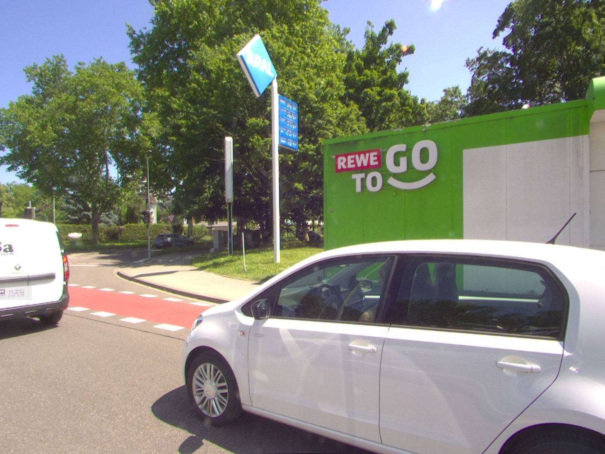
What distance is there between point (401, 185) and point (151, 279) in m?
8.46

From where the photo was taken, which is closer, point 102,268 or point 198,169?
point 102,268

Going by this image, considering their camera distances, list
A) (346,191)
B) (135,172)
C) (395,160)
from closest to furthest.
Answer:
(395,160), (346,191), (135,172)

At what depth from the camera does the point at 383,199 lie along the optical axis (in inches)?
370

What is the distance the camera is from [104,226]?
56.9m

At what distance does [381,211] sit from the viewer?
9419 millimetres

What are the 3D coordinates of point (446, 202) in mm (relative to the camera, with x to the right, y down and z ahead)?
(3325, -543, 8573)

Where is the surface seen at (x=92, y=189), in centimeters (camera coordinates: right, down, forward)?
(-2160, -368, 3830)

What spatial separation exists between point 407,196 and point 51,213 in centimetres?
5724

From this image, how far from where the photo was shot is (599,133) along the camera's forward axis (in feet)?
23.9

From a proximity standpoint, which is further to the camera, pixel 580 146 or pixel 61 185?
pixel 61 185

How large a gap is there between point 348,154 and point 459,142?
8.88 ft

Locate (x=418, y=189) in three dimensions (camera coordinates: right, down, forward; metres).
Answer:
(2.77, -0.86, 8.90)

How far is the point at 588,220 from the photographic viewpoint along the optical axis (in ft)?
23.4

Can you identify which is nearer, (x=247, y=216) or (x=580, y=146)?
(x=580, y=146)

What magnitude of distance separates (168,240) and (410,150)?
106 ft

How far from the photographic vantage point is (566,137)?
737 cm

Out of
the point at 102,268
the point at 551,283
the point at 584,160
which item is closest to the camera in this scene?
the point at 551,283

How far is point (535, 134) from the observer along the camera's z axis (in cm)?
764

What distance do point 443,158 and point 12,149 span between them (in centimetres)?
4203

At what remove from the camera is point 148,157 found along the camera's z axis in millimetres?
51775

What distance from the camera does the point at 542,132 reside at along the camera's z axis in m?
7.59

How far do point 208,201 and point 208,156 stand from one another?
145 inches
